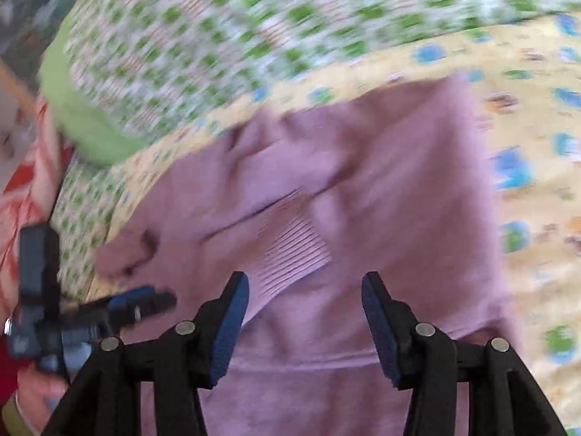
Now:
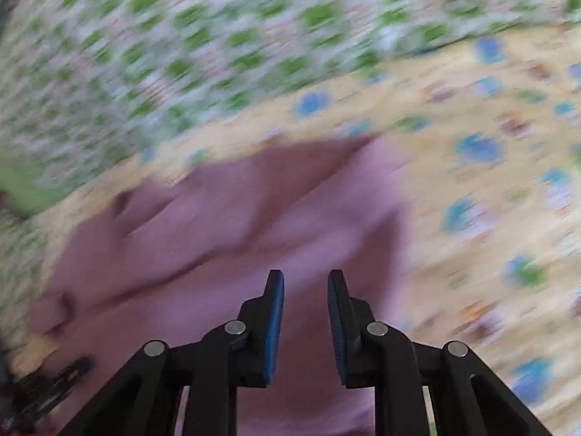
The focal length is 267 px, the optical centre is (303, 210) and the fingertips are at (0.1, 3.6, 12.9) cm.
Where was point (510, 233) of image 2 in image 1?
out of view
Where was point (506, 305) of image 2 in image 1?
out of view
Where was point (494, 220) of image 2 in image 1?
out of view
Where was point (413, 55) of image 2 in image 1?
[509, 23]
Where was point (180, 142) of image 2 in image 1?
[298, 81]
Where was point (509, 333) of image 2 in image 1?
out of view
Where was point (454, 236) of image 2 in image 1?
[564, 158]
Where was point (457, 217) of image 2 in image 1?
[565, 144]
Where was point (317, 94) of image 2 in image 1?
[432, 46]
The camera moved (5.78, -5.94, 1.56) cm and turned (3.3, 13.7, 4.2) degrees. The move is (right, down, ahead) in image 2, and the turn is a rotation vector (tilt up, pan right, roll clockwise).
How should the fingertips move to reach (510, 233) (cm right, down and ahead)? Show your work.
Match in image 1: out of view, so can't triangulate
Estimated depth ≈ 13.9 cm
Right of the camera ≈ 14.0 cm
Down from the camera ≈ 1.6 cm
From the fingertips = (right, down, depth) − fingertips = (14.0, 1.6, 13.9) − (0.1, 3.6, 12.9) = (13.9, -2.0, 1.0) cm
If I closed now, would that point be between the fingertips? no
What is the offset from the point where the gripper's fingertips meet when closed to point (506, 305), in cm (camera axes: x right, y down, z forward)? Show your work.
Match in image 1: out of view, so can't triangulate
Estimated depth ≈ 12.6 cm
Right of the camera ≈ 13.0 cm
Down from the camera ≈ 6.1 cm
From the fingertips = (right, down, depth) − fingertips = (13.0, 6.1, 12.6) − (0.1, 3.6, 12.9) = (12.9, 2.5, -0.3) cm
If I closed now, would that point be between the fingertips? no
